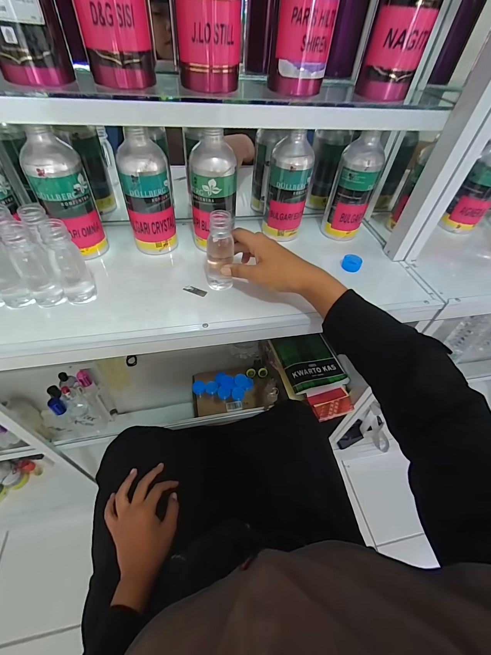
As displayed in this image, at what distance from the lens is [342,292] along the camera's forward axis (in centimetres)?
35.7

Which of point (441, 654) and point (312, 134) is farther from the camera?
point (312, 134)

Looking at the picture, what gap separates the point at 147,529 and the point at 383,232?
0.693 metres

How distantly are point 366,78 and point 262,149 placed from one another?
0.203 m

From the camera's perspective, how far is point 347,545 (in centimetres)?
29.3

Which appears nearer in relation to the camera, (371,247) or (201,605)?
(201,605)

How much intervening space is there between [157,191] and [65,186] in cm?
12.4

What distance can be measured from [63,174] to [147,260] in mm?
158

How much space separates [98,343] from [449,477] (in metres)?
0.416

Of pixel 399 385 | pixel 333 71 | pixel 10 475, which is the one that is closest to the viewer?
pixel 399 385

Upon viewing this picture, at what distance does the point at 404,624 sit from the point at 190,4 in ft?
1.843

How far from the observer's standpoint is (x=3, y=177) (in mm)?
379

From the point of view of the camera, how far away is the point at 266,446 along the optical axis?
647mm

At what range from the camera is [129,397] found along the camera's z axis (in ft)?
3.711

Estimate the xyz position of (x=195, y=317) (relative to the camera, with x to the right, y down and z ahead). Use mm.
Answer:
(-70, -15, 400)

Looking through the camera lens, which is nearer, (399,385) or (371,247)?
(399,385)

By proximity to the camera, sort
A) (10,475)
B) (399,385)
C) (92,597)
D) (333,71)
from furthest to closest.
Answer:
1. (10,475)
2. (333,71)
3. (92,597)
4. (399,385)

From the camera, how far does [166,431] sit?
66.6 cm

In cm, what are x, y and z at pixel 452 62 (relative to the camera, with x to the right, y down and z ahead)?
(35.6, -45.5, 48.4)

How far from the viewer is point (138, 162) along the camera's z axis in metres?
0.392

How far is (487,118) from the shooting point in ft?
1.165

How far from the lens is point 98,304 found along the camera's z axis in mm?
405

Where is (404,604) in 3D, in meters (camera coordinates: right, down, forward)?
(0.111, 0.193, 0.197)
